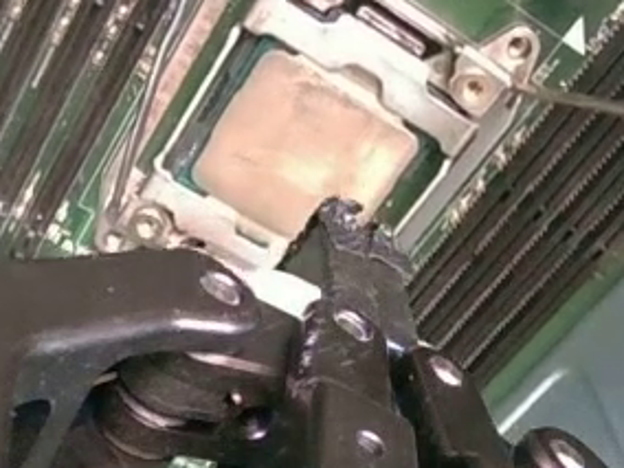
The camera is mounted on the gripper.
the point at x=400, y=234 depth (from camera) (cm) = 22.4
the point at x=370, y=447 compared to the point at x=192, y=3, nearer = point at x=370, y=447
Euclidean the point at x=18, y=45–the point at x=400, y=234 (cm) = 10.1
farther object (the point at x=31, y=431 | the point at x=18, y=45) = point at x=18, y=45
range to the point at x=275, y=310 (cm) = 12.3
